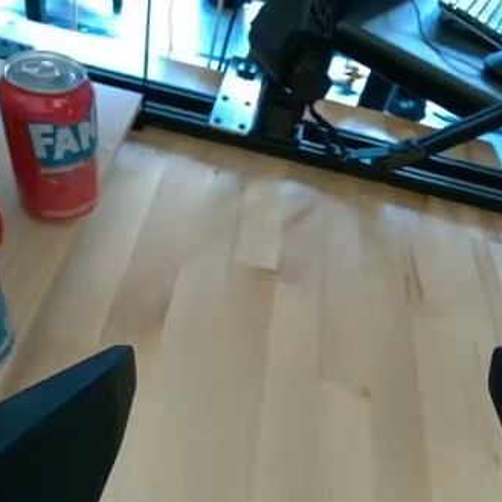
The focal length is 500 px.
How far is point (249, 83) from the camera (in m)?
0.675
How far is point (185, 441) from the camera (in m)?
0.366
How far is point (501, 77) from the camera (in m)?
0.760
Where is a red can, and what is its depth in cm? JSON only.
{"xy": [45, 92], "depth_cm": 32.9}
